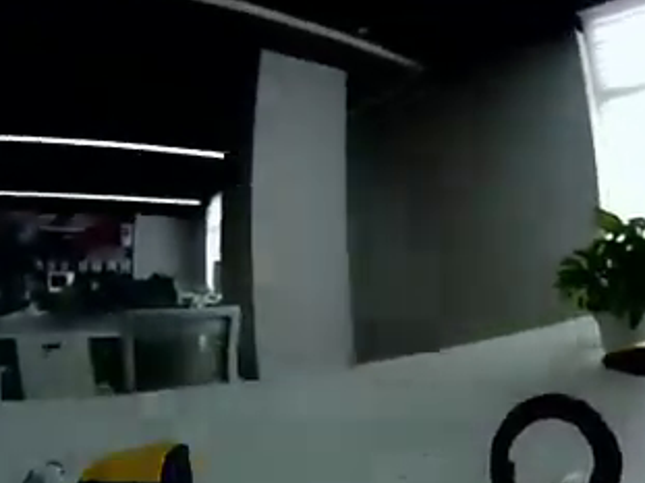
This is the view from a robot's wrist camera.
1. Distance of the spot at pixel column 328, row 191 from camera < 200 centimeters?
no
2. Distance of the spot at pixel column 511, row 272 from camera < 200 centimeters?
no
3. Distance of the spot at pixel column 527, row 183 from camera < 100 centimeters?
no
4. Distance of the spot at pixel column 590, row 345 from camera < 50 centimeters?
no
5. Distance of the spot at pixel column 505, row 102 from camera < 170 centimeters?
no
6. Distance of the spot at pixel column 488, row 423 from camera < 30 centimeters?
no
